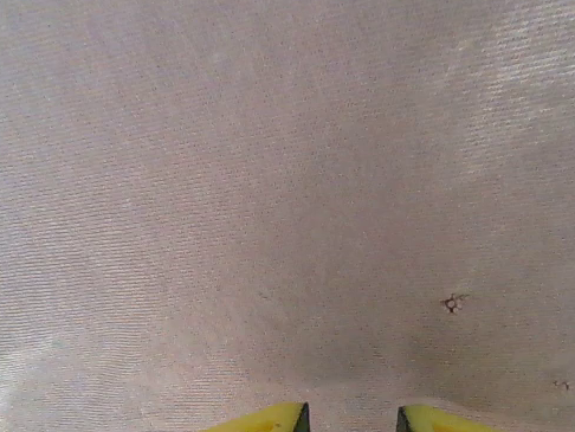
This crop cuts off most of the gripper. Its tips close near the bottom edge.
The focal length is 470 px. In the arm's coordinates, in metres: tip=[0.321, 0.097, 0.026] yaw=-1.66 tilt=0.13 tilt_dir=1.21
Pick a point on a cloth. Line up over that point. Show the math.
Cloth: pixel (245, 181)
Where the gripper would land: (358, 394)
Offset right in the picture ≈ -0.021 m
Offset up in the picture ≈ 0.047 m
Picture right, in the arm's axes = (cos(yaw), sin(yaw)) = (cos(-1.66), sin(-1.66)) = (-0.089, -0.996)
Picture up, in the arm's axes = (-sin(yaw), cos(yaw)) = (0.996, -0.089)
Move = offset right × picture right + offset up × picture up = -0.021 × (-0.089, -0.996) + 0.047 × (0.996, -0.089) = (0.049, 0.017) m
New position = tip + move = (0.321, 0.097) + (0.049, 0.017) = (0.370, 0.114) m
Length of the move = √(0.049² + 0.017²) = 0.052 m
Lined up to begin with (within 0.02 m)? 0.052 ≥ 0.02, so no
